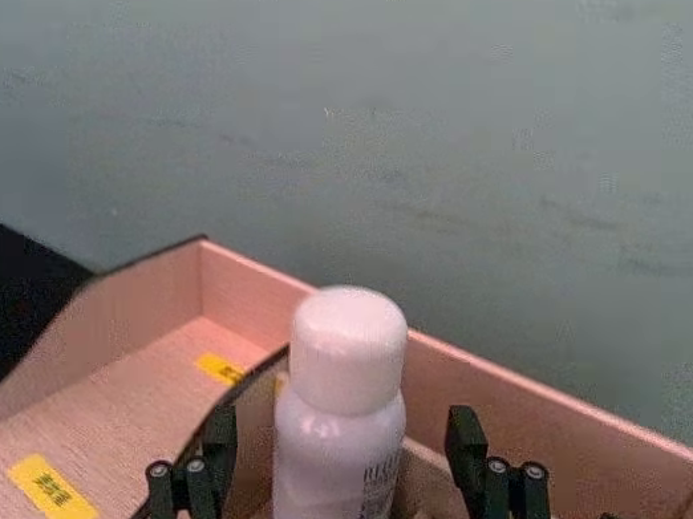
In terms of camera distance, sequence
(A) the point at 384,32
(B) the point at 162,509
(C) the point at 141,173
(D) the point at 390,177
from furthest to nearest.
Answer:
1. (C) the point at 141,173
2. (D) the point at 390,177
3. (A) the point at 384,32
4. (B) the point at 162,509

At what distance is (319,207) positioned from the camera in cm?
36.1

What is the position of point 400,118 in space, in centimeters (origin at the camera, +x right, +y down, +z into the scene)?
(3.1, -8.2, 30.6)

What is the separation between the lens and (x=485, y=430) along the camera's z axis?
0.786 feet

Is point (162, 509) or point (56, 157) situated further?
point (56, 157)

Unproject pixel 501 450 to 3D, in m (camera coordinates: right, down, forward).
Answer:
(0.069, 0.086, 0.239)

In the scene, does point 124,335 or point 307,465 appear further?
point 124,335

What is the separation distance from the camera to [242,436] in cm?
22.3

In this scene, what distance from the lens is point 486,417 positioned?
0.237 m

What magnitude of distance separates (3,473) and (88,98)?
345 millimetres

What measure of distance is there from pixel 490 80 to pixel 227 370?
21.1 cm

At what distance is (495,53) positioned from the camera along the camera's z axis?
266 mm

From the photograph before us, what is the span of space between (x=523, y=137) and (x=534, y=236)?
55mm

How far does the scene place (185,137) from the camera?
1.331 feet

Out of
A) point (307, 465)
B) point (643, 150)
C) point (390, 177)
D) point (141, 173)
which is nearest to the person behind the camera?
point (307, 465)

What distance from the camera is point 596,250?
27.6cm

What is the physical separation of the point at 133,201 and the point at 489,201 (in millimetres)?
328

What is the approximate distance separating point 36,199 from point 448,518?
0.559 m

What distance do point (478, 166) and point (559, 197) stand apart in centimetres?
4.5

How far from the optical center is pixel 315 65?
1.056ft

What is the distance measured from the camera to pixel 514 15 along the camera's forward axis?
25.5 centimetres

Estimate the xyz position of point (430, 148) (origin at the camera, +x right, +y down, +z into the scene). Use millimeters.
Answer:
(48, -64, 303)

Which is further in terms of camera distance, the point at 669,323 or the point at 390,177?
the point at 390,177
